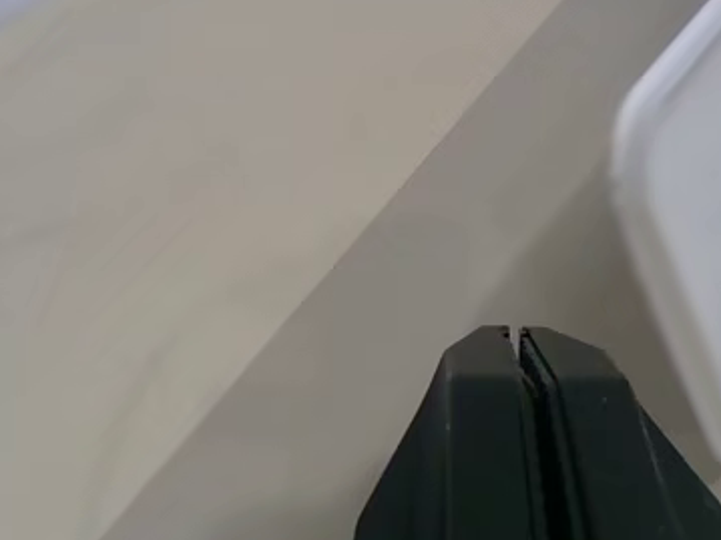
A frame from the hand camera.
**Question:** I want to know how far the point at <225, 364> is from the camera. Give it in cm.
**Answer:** 25.2 cm

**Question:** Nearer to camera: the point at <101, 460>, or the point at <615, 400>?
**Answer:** The point at <615, 400>

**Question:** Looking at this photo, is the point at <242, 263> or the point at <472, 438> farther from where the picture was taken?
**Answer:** The point at <242, 263>

